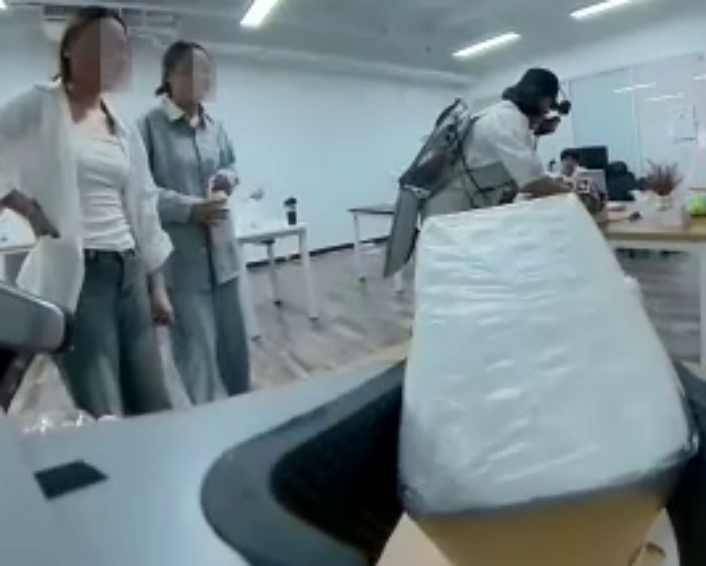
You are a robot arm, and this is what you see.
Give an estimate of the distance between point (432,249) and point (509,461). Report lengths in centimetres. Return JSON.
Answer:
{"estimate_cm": 5.6}
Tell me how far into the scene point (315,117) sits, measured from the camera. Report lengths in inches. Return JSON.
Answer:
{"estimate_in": 222.4}
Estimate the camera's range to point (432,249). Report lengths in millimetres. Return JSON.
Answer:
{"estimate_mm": 105}
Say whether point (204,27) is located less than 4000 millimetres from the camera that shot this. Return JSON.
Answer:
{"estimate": false}
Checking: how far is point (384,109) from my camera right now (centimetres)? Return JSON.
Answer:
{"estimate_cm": 579.4}
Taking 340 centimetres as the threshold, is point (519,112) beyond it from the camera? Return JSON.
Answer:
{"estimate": false}
